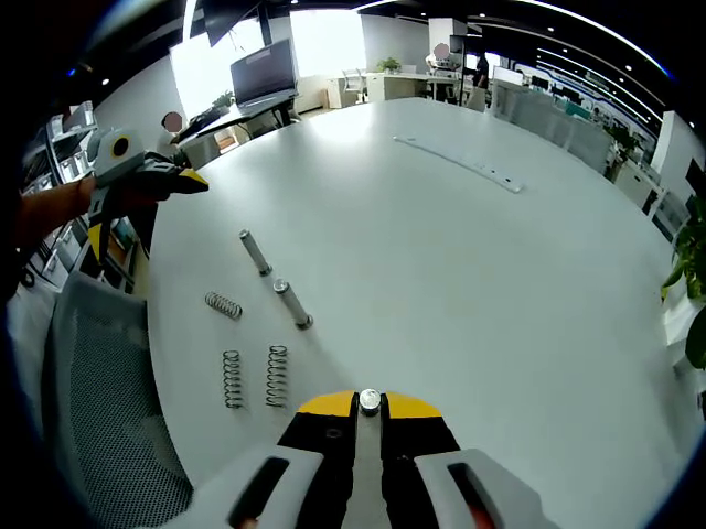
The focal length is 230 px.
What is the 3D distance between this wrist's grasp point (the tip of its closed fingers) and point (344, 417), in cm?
4.5

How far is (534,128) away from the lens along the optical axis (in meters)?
0.592

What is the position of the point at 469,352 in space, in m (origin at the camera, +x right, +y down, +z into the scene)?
(0.088, 0.058, 0.176)

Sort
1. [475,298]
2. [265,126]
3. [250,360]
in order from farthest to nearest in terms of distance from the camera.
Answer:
[265,126], [475,298], [250,360]

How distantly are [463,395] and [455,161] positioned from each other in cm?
39.7

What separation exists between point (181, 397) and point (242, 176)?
17.06 inches

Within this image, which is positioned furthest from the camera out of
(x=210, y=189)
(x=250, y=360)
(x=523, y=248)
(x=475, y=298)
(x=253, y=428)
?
(x=210, y=189)

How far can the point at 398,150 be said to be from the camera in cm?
41.3

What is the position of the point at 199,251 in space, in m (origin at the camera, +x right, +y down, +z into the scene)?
(-0.244, -0.045, 0.283)

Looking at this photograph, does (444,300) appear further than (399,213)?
No

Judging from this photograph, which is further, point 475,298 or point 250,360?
point 475,298

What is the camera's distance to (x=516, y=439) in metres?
0.125

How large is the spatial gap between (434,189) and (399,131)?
0.294 m

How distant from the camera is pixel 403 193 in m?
0.314

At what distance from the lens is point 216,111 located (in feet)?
5.270

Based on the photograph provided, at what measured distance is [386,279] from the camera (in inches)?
8.93

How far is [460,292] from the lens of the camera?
0.211 metres

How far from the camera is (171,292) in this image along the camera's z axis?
0.793 ft

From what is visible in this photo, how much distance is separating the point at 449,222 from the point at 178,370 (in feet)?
1.184

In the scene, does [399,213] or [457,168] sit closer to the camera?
[399,213]

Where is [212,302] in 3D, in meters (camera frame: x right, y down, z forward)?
(-0.168, 0.022, 0.221)

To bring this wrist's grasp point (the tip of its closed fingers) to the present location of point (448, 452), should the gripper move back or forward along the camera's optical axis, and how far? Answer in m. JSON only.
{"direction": "back", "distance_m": 0.067}

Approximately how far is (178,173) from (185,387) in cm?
24.2

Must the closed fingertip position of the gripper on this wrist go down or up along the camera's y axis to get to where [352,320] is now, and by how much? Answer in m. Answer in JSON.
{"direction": "up", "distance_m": 0.028}

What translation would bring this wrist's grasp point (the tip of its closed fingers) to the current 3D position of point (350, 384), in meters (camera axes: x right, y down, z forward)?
(-0.015, 0.018, 0.045)

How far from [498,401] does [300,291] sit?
0.206 m

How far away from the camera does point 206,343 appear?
19.6 cm
